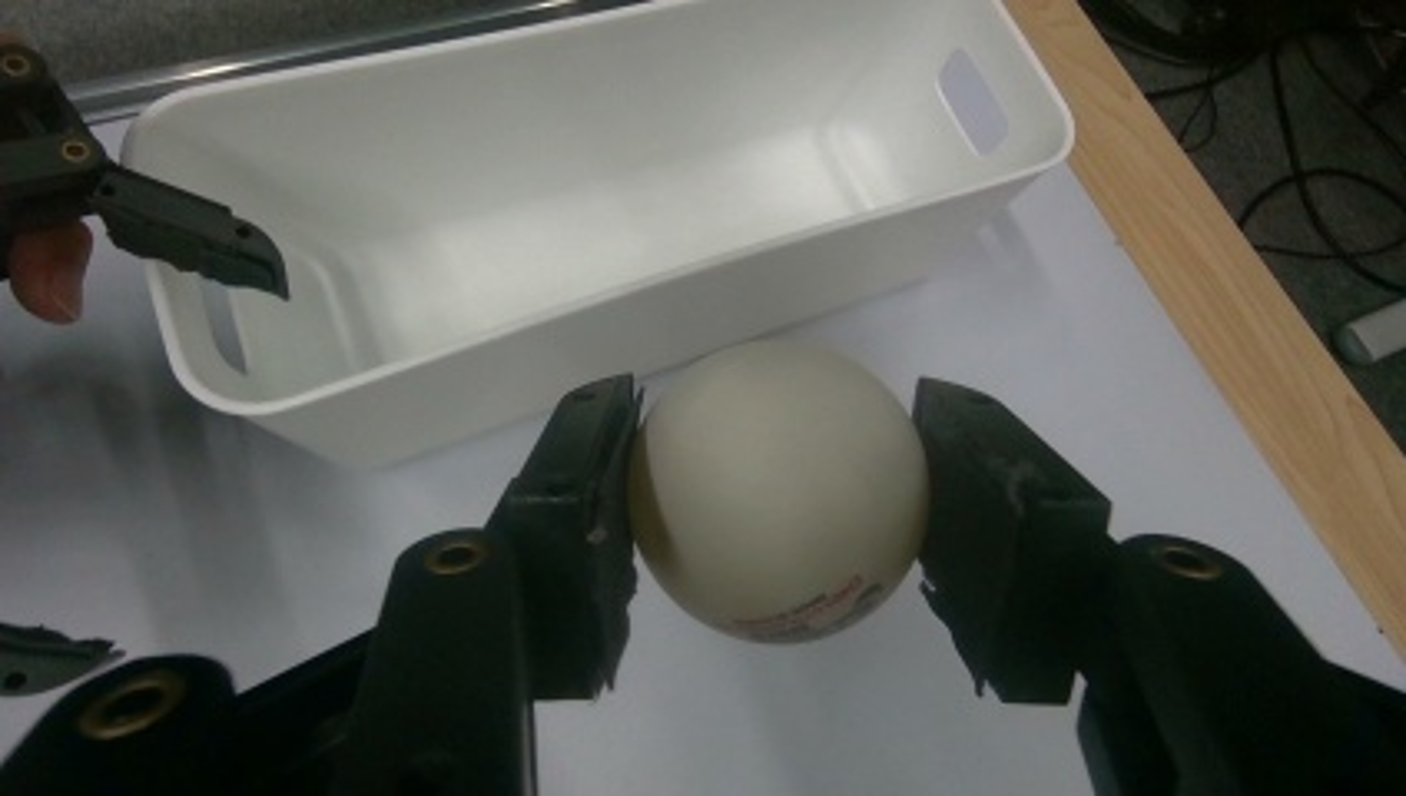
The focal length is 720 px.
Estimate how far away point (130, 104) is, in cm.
103.0
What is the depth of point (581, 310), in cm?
19.2
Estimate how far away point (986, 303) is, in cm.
32.8
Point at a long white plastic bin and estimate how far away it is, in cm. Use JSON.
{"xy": [565, 200], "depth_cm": 30.5}
